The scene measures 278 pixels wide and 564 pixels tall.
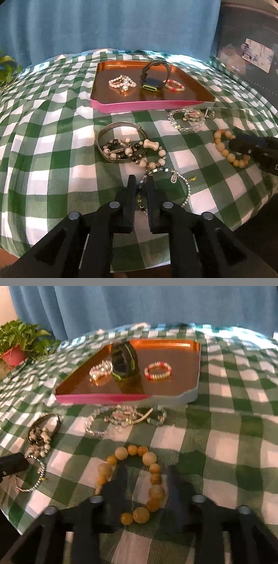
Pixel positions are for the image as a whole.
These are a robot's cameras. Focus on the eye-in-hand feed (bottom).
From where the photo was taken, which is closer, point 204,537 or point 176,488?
point 204,537

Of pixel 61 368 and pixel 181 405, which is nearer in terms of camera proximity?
pixel 181 405

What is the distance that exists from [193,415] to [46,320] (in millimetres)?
855

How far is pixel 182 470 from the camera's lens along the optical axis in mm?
127

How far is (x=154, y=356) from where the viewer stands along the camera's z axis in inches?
12.61

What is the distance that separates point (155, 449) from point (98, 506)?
93 mm

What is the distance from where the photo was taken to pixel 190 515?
0.06 metres

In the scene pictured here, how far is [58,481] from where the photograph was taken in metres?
0.14

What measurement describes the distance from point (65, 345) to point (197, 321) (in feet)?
2.06

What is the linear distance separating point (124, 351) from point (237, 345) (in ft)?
1.01

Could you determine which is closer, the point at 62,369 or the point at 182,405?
the point at 182,405

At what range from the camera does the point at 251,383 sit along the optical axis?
0.20m

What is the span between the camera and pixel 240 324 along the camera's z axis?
0.34 meters

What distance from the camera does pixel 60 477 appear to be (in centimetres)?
14.8

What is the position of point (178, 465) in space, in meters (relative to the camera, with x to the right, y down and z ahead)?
(0.035, 0.035, 0.131)

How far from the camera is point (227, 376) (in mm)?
221

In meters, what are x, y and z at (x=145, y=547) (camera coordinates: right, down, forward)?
(0.004, 0.090, 0.088)

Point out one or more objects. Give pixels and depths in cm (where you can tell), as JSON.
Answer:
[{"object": "copper-coloured tray", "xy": [194, 371]}, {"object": "green-and-white checked cloth", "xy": [261, 440], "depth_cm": 12.3}]
